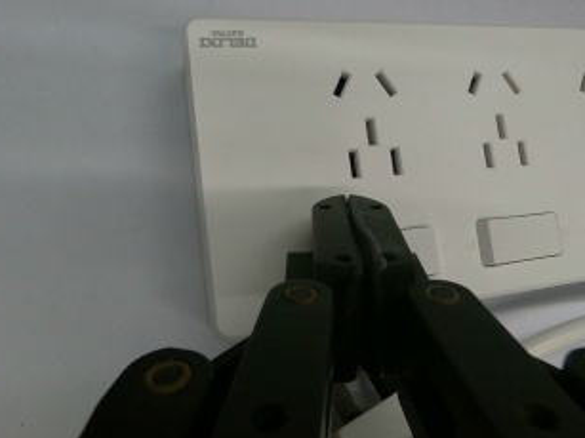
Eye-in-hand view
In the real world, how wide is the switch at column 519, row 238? Approximately 0.013 metres.
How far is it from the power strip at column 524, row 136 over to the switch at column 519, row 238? Estimated: 0.034 metres.
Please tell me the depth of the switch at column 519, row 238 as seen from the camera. It's 0.126 metres away.
